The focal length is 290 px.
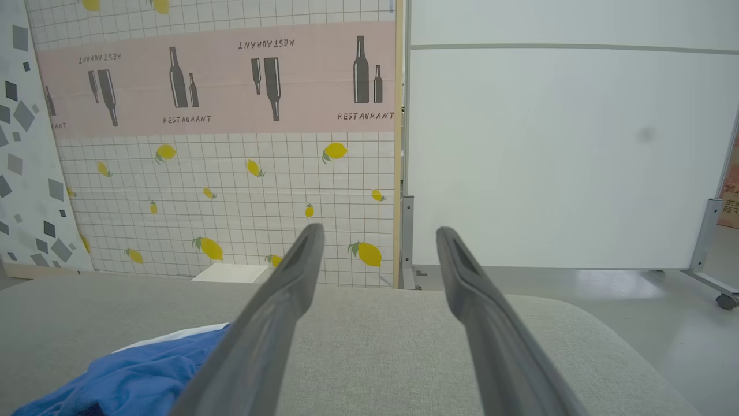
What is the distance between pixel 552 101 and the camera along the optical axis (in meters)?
0.943

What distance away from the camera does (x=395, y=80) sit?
845 millimetres

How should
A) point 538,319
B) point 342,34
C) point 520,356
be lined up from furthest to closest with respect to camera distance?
point 342,34 > point 538,319 > point 520,356

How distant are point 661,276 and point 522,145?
850mm

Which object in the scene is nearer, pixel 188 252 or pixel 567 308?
pixel 567 308

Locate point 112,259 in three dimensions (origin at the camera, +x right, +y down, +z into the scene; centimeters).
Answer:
(-103.0, 21.7, 111.7)

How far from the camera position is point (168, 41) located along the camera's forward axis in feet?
2.843

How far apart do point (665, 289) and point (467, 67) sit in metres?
1.139

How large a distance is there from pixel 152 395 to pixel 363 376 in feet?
0.621

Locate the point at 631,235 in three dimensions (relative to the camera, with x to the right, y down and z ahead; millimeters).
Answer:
(971, 111, 1032)

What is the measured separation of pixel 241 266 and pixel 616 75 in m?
1.433

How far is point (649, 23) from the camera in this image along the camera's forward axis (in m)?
0.852

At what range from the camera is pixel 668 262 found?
104.3 cm

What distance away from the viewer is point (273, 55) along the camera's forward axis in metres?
0.855

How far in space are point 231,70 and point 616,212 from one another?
1.402 m

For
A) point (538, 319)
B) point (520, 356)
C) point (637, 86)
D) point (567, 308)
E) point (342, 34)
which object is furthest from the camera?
point (637, 86)

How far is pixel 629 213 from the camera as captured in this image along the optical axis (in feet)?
3.318

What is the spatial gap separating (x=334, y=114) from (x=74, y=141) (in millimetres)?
972

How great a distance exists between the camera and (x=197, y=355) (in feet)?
0.916

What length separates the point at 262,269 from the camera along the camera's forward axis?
101.5cm

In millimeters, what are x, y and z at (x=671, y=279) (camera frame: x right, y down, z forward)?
(1240, 303, 1119)

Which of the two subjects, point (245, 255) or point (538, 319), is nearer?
point (538, 319)
